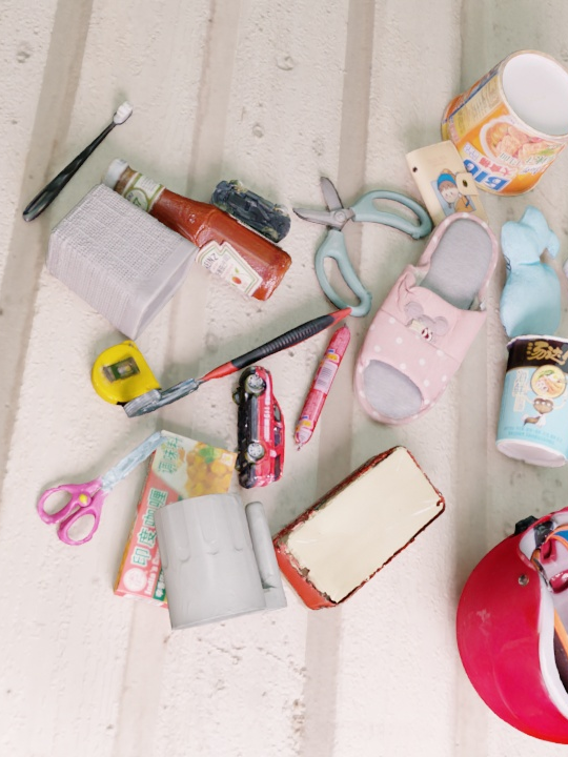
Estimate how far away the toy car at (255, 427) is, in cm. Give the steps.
Edge pixels: (255, 365), (261, 487)
Real span ≈ 11.9 cm
Span in pixels = √((261 - 255)² + (487 - 365)²) = 122 px
Focal length ≈ 970 px
Distance from the camera = focal length · real span / span in pixels = 970 · 11.9 / 122 = 94.6 cm
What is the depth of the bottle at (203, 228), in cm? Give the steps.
Edge pixels: (106, 171), (280, 281)
Real span ≈ 20.9 cm
Span in pixels = √((280 - 106)² + (281 - 171)²) = 206 px
Distance from the camera = focal length · real span / span in pixels = 970 · 20.9 / 206 = 98.4 cm
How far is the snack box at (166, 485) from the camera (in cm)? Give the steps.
Edge pixels: (199, 441), (153, 600)
Real span ≈ 15.4 cm
Span in pixels = √((199 - 153)² + (600 - 441)²) = 166 px
Distance from the camera = focal length · real span / span in pixels = 970 · 15.4 / 166 = 90.0 cm
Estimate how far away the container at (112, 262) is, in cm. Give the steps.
Edge pixels: (65, 215), (169, 300)
Real span ≈ 12.8 cm
Span in pixels = √((169 - 65)² + (300 - 215)²) = 134 px
Distance from the camera = focal length · real span / span in pixels = 970 · 12.8 / 134 = 92.7 cm
